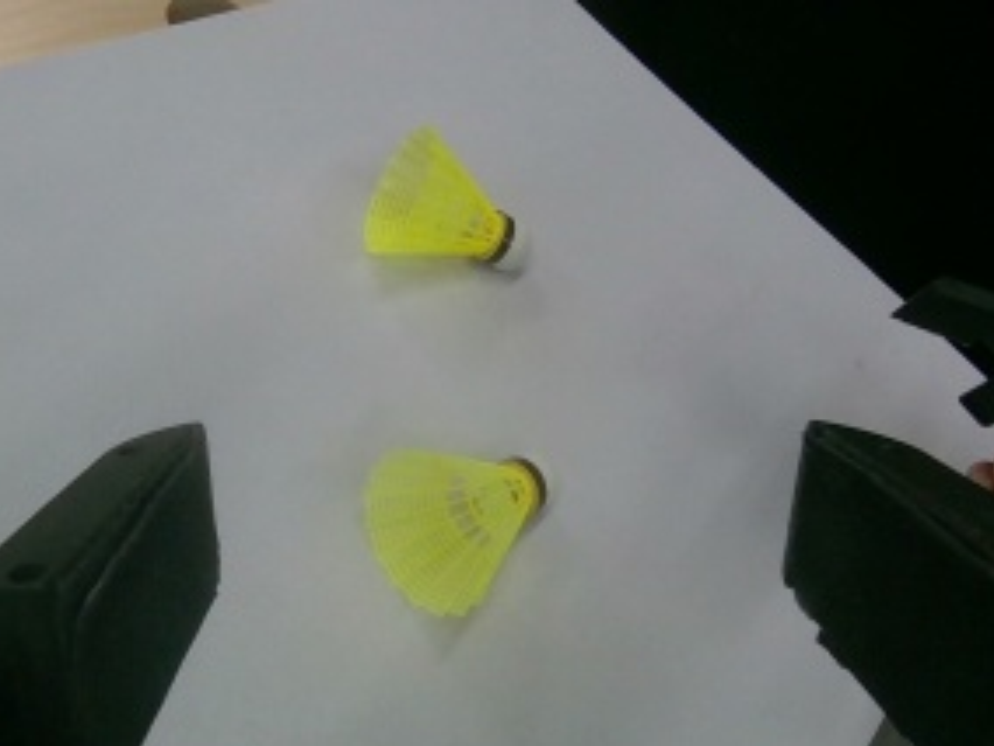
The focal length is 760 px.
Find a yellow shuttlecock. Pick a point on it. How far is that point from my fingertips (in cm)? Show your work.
Where the fingertips would meet: pixel (492, 470), depth ≈ 11.4 cm
Yellow shuttlecock: pixel (449, 502), depth ≈ 28.7 cm
Forward = object depth - fingertip depth = 28.7 - 11.4 = 17.3 cm
Right of the fingertips ≈ -0.1 cm
Down from the fingertips ≈ 2.3 cm
Straight-line distance = √(forward² + right² + down²) = √(17.3² + (-0.1)² + 2.3²) = 17.5 cm
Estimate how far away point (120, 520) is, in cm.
7.4
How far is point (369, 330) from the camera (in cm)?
35.7
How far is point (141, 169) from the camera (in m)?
0.360
